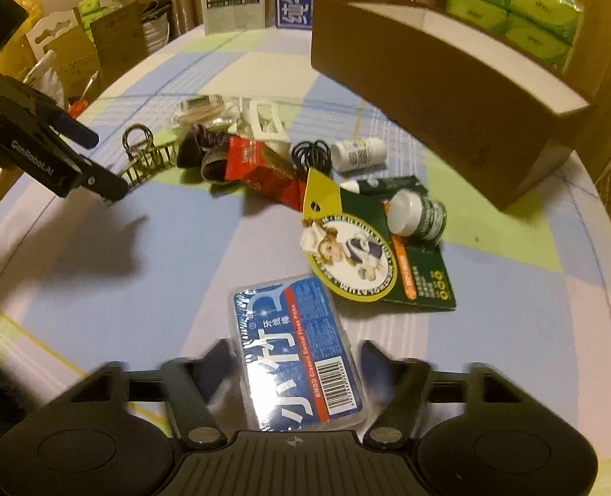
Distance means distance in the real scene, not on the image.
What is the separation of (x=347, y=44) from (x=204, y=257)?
313mm

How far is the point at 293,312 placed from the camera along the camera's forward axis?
0.454 ft

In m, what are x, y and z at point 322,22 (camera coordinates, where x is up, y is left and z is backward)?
(0.307, -0.026, -0.338)

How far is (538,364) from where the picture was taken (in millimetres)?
167

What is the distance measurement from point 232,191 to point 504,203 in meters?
0.249

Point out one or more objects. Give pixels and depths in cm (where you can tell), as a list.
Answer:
- jar [417,217]: 19.7 cm
- blue-labelled clear floss pick box [295,353]

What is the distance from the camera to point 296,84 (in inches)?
14.92

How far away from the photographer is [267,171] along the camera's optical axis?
0.717 feet

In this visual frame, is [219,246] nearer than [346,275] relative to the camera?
No

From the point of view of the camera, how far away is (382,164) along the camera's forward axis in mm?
282

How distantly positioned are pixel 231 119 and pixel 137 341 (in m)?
0.225

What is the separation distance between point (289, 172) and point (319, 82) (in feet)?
0.772

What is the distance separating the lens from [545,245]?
0.772 feet

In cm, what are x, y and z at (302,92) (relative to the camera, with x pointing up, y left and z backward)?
(20.2, 0.3, -36.5)

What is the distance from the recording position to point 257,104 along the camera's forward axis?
293 mm

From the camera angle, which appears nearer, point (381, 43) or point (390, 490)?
point (390, 490)

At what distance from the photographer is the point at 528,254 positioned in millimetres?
227
